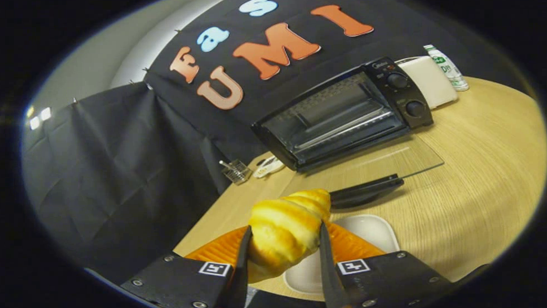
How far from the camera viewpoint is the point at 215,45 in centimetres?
81.2

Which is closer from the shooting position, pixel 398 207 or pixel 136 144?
pixel 398 207

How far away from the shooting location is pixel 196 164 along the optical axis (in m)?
1.092

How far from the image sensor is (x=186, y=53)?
2.904ft

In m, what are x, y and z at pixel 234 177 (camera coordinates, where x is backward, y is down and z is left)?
(-0.704, 0.107, 0.154)

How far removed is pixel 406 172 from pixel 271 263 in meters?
0.265

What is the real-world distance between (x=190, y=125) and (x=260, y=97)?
0.579 meters

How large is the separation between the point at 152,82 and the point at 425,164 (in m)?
1.659

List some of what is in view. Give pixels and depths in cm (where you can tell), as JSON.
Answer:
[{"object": "small wire basket", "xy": [235, 170]}, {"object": "white plate", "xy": [369, 231], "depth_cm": 19.3}, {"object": "small bottle", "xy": [447, 67]}, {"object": "wooden table", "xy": [479, 178]}, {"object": "dark handle", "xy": [366, 190], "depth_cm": 22.1}, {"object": "golden croissant", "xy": [288, 227], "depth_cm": 12.1}]

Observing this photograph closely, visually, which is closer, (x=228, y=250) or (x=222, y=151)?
(x=228, y=250)

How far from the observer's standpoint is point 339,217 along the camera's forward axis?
258 mm

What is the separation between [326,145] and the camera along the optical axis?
40.8 cm

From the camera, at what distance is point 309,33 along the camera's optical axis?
2.045ft

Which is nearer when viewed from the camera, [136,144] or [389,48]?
[389,48]

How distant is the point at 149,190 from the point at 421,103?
115.1 centimetres

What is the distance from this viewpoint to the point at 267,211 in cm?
13.7

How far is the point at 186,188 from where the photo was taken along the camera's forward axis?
97.7 cm

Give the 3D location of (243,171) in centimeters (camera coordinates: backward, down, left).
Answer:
(-72.9, 8.2, 12.4)
